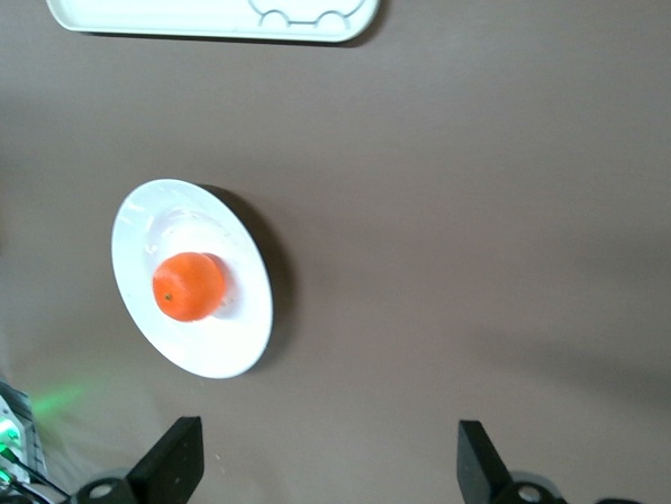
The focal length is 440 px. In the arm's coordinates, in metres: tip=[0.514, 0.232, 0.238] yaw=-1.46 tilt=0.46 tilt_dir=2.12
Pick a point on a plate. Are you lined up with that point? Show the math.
Plate: pixel (169, 218)
Going straight down, the gripper lands at: (461, 263)
Gap right in the image: about -0.317 m
Gap up in the image: about 0.021 m
Image right, in the arm's axes = (cos(yaw), sin(yaw)) = (cos(-1.46), sin(-1.46)) = (0.111, -0.994)
Image up, in the arm's axes = (-sin(yaw), cos(yaw)) = (0.994, 0.111)
Move = gap right * image right + gap up * image up = -0.317 * (0.111, -0.994) + 0.021 * (0.994, 0.111) = (-0.014, 0.317) m
Target = tip + move = (0.514, 0.232) + (-0.014, 0.317) = (0.500, 0.549) m
Length of the move = sqrt((-0.014)^2 + 0.317^2) = 0.317 m
Lined up (within 0.02 m)? 0.317 >= 0.02, so no
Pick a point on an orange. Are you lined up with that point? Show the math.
Orange: pixel (188, 281)
Going straight down, the gripper lands at: (461, 263)
Gap right in the image: about -0.261 m
Gap up in the image: about -0.032 m
Image right, in the arm's axes = (cos(yaw), sin(yaw)) = (cos(-1.46), sin(-1.46)) = (0.111, -0.994)
Image up, in the arm's axes = (-sin(yaw), cos(yaw)) = (0.994, 0.111)
Move = gap right * image right + gap up * image up = -0.261 * (0.111, -0.994) + (-0.032) * (0.994, 0.111) = (-0.061, 0.256) m
Target = tip + move = (0.514, 0.232) + (-0.061, 0.256) = (0.453, 0.488) m
Length of the move = sqrt((-0.061)^2 + 0.256^2) = 0.263 m
Lined up (within 0.02 m)? 0.263 >= 0.02, so no
